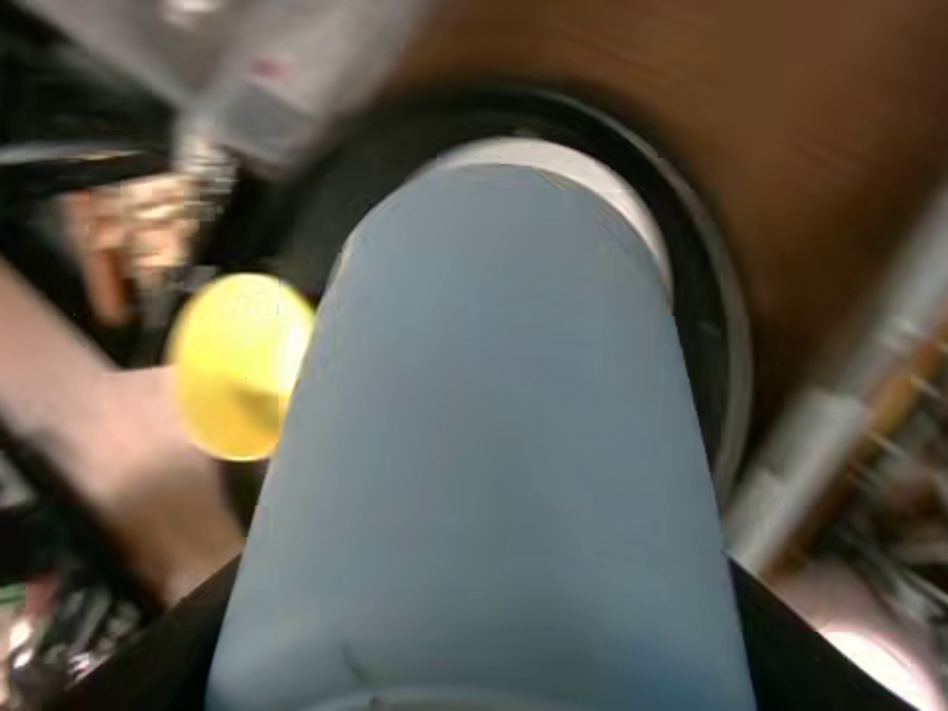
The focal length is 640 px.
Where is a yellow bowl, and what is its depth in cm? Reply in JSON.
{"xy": [241, 366], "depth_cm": 46.4}
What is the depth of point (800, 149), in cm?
33.8
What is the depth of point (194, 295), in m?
0.470
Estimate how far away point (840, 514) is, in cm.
31.0
